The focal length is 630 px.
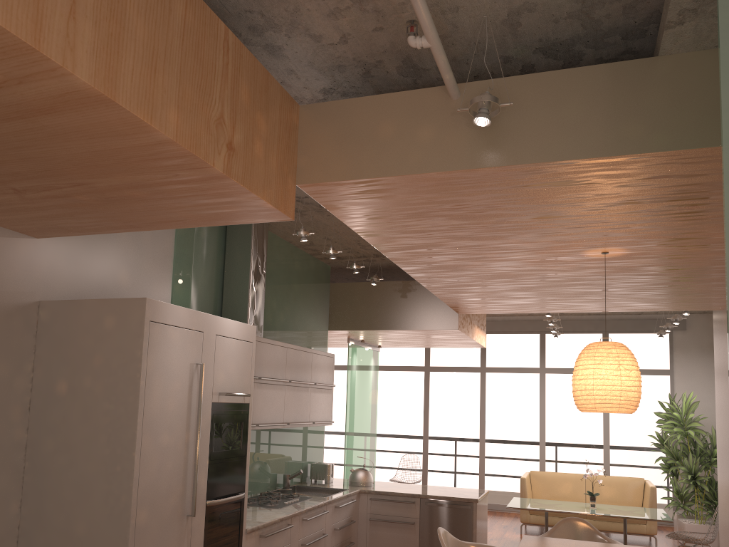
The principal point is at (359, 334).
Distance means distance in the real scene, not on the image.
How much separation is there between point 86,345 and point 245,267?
1978 millimetres

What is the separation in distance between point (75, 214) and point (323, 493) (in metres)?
4.19

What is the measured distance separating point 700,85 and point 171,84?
2.00 metres

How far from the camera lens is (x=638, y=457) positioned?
10220 millimetres

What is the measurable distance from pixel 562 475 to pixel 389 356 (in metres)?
3.85

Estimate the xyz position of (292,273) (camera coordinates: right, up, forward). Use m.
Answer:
(-0.71, 0.64, 6.57)

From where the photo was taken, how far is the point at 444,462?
36.9ft

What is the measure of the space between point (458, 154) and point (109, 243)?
2424 millimetres

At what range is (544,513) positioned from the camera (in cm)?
885

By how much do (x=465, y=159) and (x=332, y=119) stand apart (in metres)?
0.68

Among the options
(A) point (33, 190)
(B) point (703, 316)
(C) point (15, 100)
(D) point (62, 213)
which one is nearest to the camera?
(C) point (15, 100)

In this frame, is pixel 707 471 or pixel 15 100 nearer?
pixel 15 100

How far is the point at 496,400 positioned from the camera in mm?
11073

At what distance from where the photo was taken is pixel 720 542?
6256 mm

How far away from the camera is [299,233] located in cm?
458

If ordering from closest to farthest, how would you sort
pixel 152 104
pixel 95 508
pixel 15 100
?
1. pixel 15 100
2. pixel 152 104
3. pixel 95 508

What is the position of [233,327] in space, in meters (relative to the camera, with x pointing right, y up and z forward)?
(-0.83, 0.05, 4.10)

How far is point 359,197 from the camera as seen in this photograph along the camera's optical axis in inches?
124

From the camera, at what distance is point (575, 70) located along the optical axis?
263 centimetres

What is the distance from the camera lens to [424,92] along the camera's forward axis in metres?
2.84

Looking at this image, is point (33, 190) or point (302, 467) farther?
point (302, 467)

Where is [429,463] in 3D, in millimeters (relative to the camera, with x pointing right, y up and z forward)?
(1256, -2322, 11338)

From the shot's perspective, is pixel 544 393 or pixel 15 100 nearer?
pixel 15 100
